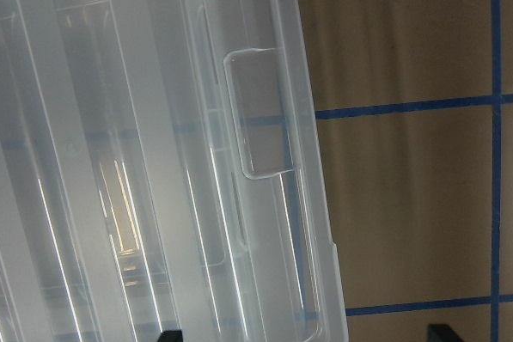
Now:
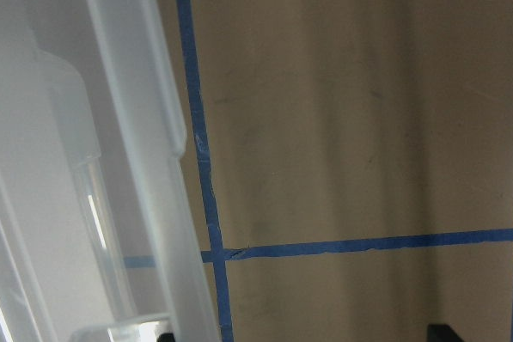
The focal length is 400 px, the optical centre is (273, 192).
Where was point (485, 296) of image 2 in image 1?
[473, 147]
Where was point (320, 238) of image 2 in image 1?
[358, 104]
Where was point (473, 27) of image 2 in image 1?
out of view
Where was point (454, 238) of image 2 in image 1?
[450, 103]
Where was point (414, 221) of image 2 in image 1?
[423, 91]
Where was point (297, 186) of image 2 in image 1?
[343, 65]
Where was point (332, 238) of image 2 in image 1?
[367, 104]
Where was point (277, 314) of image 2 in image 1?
[327, 164]
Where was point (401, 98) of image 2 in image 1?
[413, 3]
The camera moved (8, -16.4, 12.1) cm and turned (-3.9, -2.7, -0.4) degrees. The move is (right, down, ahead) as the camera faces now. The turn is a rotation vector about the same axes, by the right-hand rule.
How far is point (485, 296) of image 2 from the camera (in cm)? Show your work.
Same point in image 1: (473, 147)
Lens distortion: small
Corrected for the turn = (473, 147) rotated by (3.9, 2.7, 0.4) degrees = (500, 119)
Disparity in y = 119 - 296 = -177 px
Pixels from centre = 119 - 192 = -73 px
Depth = (focal length · move down - pixels from centre · move ahead) / disparity = (400 · (-16.4) - (-73) · 12.1) / (-177) = (-6560 - (-883.3)) / (-177) = -5676.7 / (-177) = 32.1 cm
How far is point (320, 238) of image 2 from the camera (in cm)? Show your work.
Same point in image 1: (358, 104)
Lens distortion: small
Corrected for the turn = (358, 104) rotated by (3.9, 2.7, 0.4) degrees = (380, 74)
Disparity in y = 74 - 238 = -164 px
Pixels from centre = 74 - 192 = -118 px
Depth = (focal length · move down - pixels from centre · move ahead) / disparity = (400 · (-16.4) - (-118) · 12.1) / (-164) = (-6560 - (-1427.8)) / (-164) = -5132.2 / (-164) = 31.3 cm
